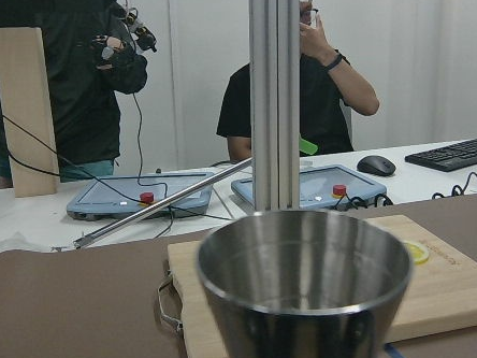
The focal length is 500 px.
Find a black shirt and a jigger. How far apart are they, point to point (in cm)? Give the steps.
Black shirt: pixel (321, 117), depth ≈ 178.4 cm
Jigger: pixel (304, 286), depth ≈ 13.6 cm
Gap across the image ≈ 27.3 cm
Depth gap = 178.4 − 13.6 = 164.8 cm
Straight-line distance = √(gap across the image² + depth gap²) = √(27.3² + 164.8²) = 167.0 cm
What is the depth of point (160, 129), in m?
2.59
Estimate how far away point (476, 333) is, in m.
0.46
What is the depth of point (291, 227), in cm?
13.8
